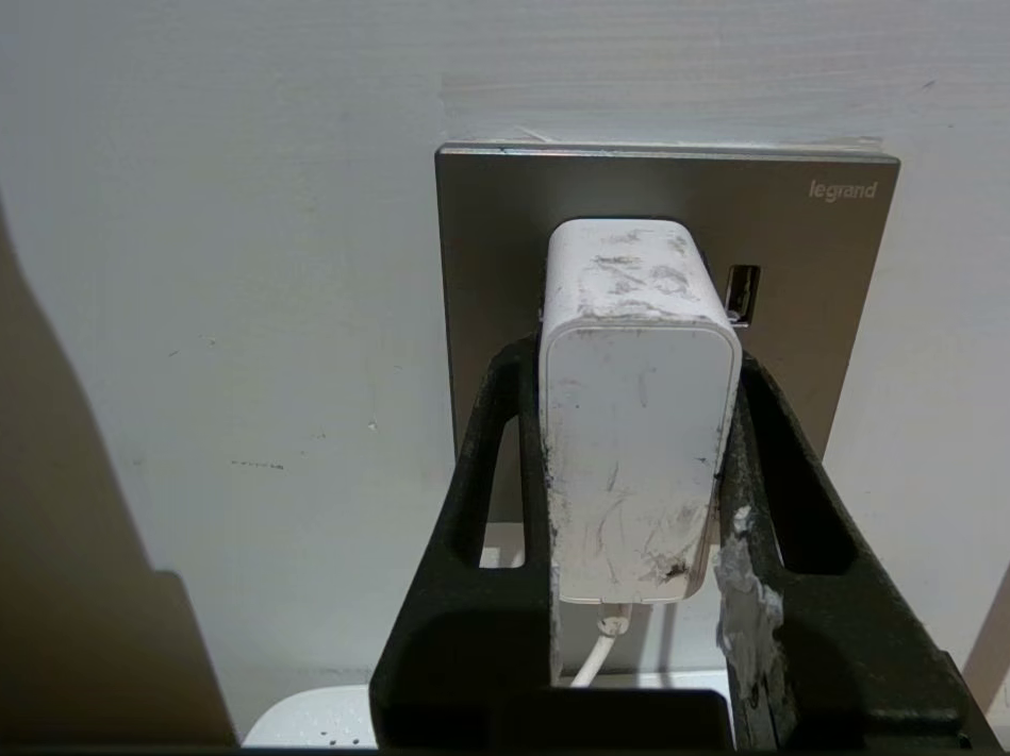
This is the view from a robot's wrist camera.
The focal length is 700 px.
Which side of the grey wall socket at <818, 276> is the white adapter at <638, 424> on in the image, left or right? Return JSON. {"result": "left"}
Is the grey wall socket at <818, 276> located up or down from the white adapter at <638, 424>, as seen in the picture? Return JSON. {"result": "up"}
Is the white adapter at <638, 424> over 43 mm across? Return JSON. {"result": false}
